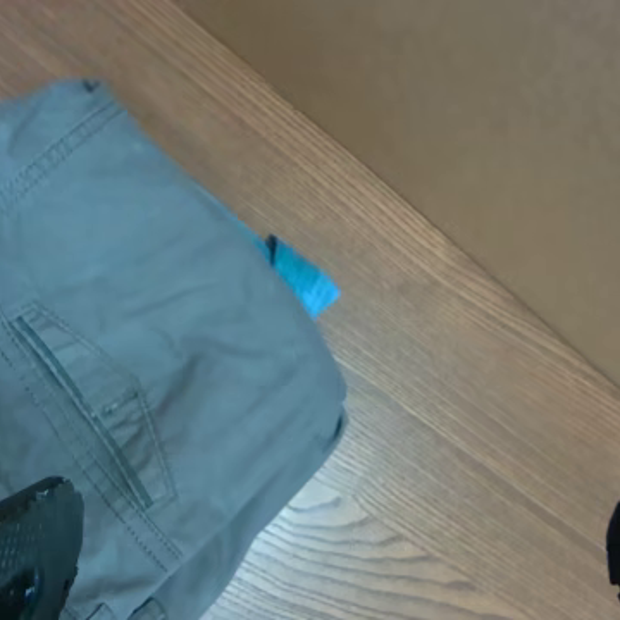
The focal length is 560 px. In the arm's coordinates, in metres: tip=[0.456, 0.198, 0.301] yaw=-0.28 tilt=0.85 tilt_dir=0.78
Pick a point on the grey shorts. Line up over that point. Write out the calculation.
Grey shorts: at (55, 328)
Where the gripper would land: (131, 473)
Offset right in the picture ≈ -0.045 m
Offset up in the picture ≈ 0.073 m
Picture right, in the arm's axes = (cos(yaw), sin(yaw)) = (cos(-0.28), sin(-0.28)) = (0.961, -0.276)
Picture up, in the arm's axes = (-sin(yaw), cos(yaw)) = (0.276, 0.961)
Move = offset right × picture right + offset up × picture up = -0.045 × (0.961, -0.276) + 0.073 × (0.276, 0.961) = (-0.023, 0.083) m
Target = tip + move = (0.456, 0.198) + (-0.023, 0.083) = (0.433, 0.281) m
Length of the move = √((-0.023)² + 0.083²) = 0.086 m
Lined up before the move (within 0.02 m)? 0.086 ≥ 0.02, so no
